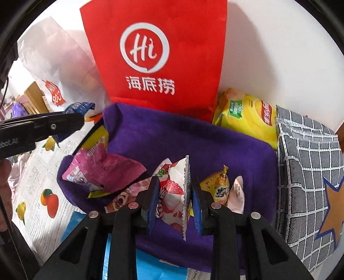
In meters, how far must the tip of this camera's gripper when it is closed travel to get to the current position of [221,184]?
0.05

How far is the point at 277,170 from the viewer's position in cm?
16.1

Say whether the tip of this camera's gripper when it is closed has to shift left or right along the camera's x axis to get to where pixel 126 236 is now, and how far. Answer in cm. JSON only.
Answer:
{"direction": "left", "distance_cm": 2.5}

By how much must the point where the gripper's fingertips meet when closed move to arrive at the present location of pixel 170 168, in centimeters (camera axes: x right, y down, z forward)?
(-0.4, -1.8, -1.9)

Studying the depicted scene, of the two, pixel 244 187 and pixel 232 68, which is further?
pixel 232 68

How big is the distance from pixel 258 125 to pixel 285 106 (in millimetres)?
137

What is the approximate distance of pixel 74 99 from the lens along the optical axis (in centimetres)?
23.0

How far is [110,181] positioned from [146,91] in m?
0.16

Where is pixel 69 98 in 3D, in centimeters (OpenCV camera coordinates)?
(-24.9, -11.3, 22.3)

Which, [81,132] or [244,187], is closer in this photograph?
[244,187]

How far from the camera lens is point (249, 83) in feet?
0.77

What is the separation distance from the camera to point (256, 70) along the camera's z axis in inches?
8.07

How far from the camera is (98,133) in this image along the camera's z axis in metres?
0.17

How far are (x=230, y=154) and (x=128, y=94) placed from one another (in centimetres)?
21.9

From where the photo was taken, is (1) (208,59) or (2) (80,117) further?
(1) (208,59)

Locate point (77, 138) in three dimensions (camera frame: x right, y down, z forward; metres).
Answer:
(-0.232, -0.019, 0.256)

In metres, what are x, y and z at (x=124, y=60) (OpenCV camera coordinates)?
(-0.082, -0.140, 0.171)

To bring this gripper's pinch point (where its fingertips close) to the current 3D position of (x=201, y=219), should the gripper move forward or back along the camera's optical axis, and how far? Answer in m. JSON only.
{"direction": "back", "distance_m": 0.059}

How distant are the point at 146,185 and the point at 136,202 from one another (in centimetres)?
9.2

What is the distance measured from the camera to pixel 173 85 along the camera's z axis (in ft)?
0.61

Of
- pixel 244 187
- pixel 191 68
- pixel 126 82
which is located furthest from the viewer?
pixel 126 82

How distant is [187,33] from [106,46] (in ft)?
0.45

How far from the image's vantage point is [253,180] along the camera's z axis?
180mm

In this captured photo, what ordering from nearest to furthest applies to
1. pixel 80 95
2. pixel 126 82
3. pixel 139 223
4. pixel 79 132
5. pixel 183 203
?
pixel 139 223 < pixel 183 203 < pixel 126 82 < pixel 80 95 < pixel 79 132

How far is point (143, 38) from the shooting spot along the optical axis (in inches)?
5.19

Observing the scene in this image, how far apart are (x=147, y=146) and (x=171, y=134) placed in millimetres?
48

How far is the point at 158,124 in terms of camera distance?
24.7cm
